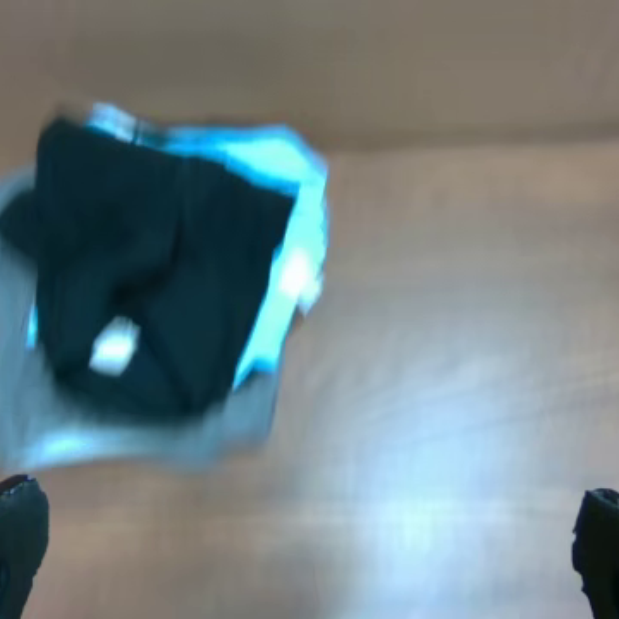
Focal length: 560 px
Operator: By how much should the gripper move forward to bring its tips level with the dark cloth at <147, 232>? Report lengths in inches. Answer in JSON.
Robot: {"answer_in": 12.0}
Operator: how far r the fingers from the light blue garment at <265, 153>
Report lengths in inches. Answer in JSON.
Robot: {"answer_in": 16.3}
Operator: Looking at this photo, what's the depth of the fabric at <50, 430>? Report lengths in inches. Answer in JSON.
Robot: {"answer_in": 17.2}
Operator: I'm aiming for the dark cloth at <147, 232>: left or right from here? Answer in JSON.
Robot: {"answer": "left"}
